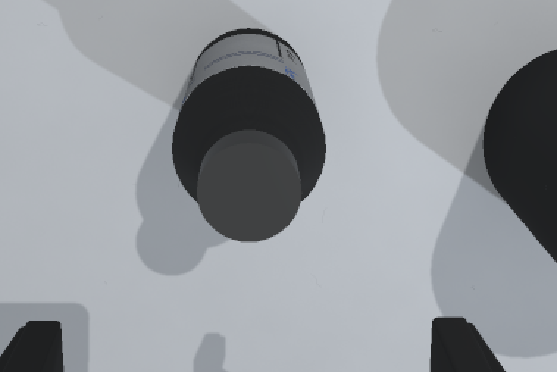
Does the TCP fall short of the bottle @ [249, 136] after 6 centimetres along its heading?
Yes
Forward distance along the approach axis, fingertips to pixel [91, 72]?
Approximately 21.7 centimetres.
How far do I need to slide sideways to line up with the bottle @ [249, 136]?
It comes to 0.1 centimetres right.
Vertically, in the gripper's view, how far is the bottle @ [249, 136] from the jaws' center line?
1.5 centimetres up in the wrist view.
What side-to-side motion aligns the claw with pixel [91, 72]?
6.8 centimetres left, more or less.
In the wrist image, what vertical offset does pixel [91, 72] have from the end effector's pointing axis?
Looks like 0.5 centimetres up.
